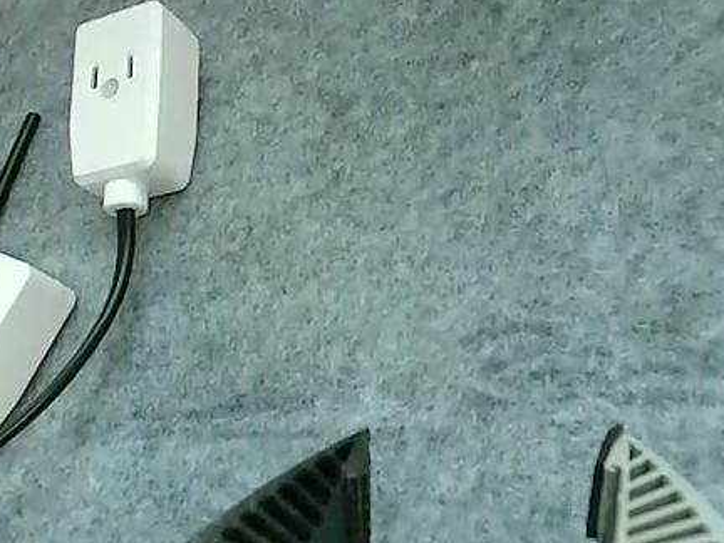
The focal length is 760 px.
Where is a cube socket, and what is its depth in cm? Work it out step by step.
Position in the image: (131, 99)
Endpoints: (134, 5), (134, 212)
Size in pixels = 212 − 5 = 207 px
Actual size ≈ 5.7 cm
Depth = focal length × actual size ÷ size in pixels = 760 × 5.7 ÷ 207 = 20.9 cm
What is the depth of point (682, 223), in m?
0.158
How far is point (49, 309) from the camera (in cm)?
19.7
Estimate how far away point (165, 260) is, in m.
0.198
